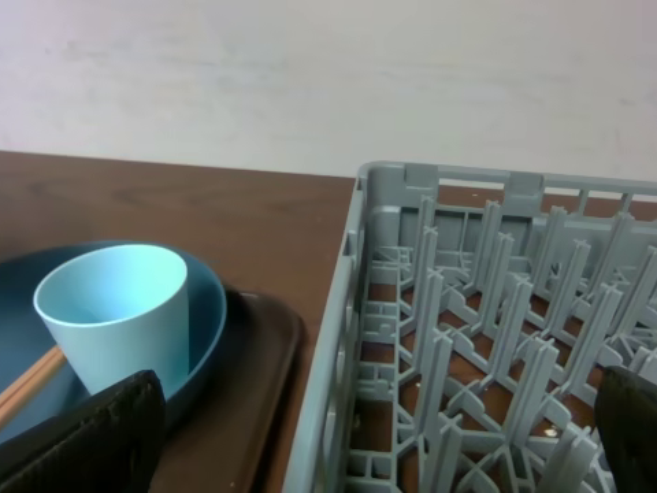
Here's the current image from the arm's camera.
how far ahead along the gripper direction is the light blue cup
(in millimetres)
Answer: 159 mm.
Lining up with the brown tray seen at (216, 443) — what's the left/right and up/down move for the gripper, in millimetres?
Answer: Left: 90 mm and down: 142 mm.
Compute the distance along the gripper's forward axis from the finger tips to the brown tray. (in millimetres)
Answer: 115 mm.
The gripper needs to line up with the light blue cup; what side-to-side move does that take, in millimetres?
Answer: Left: 161 mm.
